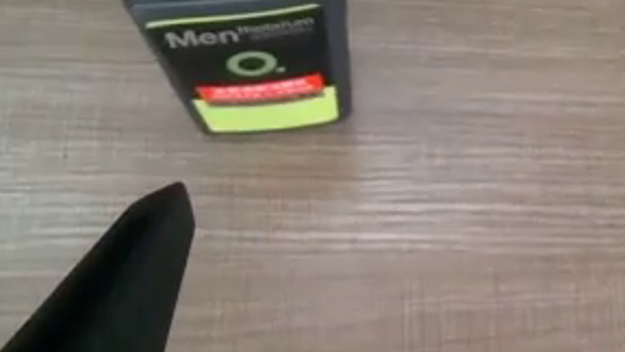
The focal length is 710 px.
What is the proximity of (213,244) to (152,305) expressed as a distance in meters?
0.18

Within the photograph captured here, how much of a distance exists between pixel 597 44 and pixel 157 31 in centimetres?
19.5

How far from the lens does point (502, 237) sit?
28.4 centimetres

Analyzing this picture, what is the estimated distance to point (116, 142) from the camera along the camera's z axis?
12.16 inches

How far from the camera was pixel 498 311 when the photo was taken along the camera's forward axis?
0.28m

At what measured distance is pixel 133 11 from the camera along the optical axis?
213 mm

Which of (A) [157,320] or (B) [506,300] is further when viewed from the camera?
(B) [506,300]

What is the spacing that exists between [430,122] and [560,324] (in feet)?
0.33

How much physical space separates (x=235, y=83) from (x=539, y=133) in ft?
0.43

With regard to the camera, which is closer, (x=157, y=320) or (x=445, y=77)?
(x=157, y=320)

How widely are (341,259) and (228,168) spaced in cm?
6.1

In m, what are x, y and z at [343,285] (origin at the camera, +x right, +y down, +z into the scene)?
(0.013, 0.044, 0.283)

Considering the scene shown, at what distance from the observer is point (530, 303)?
0.901ft

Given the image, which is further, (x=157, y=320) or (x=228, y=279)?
(x=228, y=279)

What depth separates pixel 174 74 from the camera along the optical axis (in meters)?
0.25

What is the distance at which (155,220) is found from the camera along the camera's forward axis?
0.12 meters

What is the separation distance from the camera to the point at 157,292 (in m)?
0.11

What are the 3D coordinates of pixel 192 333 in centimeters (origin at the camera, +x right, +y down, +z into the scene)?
(-4.6, 6.2, 28.1)

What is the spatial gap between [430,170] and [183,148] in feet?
0.34

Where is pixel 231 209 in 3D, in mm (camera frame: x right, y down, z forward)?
(-32, 14, 296)

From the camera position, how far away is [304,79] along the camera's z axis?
257mm
